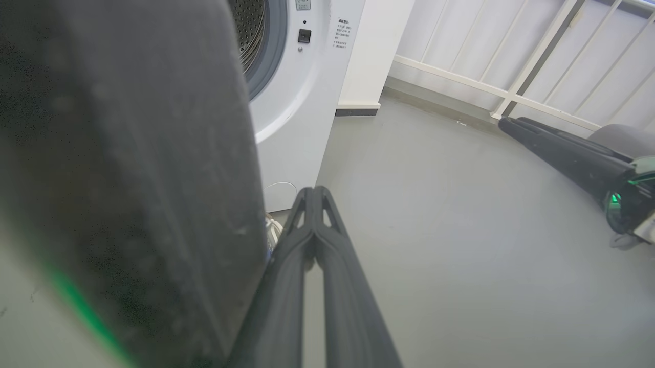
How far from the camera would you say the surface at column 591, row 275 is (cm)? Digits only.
81.9

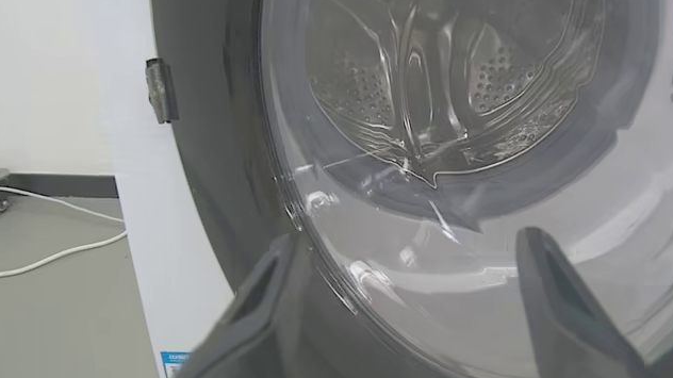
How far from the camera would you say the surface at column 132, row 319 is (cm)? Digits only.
86.0

